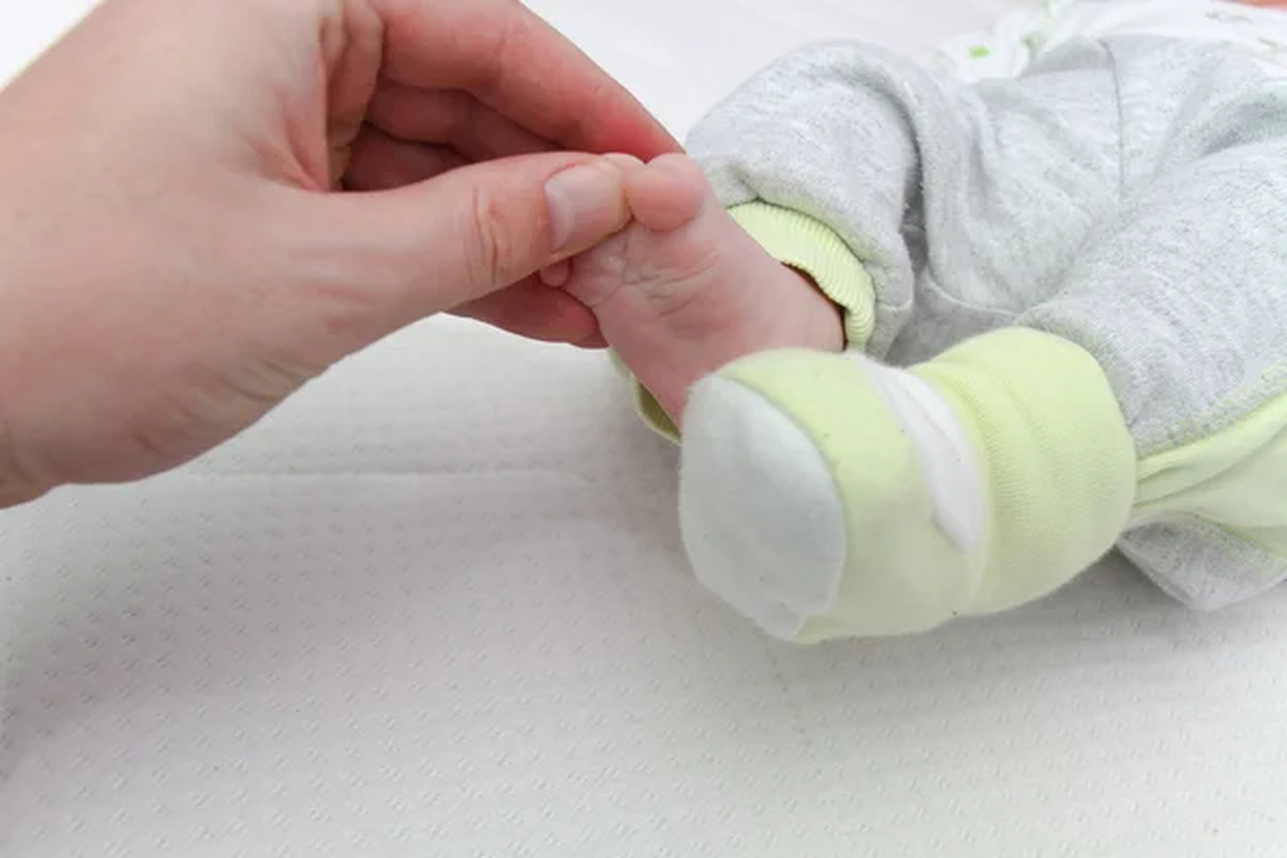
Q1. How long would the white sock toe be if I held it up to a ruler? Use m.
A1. That's around 0.049 m.

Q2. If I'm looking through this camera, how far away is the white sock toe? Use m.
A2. Its depth is about 0.334 m.

